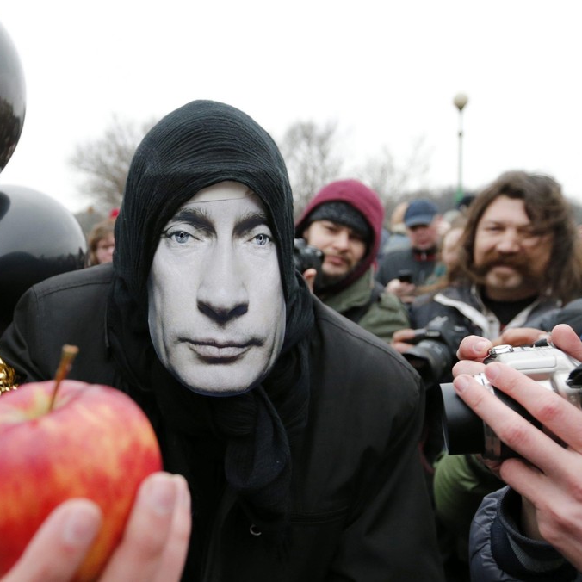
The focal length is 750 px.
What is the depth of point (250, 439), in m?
0.840
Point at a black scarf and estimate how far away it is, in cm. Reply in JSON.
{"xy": [147, 380], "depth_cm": 88.8}
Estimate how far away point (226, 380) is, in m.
0.806
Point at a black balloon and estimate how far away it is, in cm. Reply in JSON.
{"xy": [7, 252], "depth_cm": 100.8}
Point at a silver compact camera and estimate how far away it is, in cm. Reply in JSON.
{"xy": [527, 364], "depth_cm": 68.3}
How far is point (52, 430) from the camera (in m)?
0.508
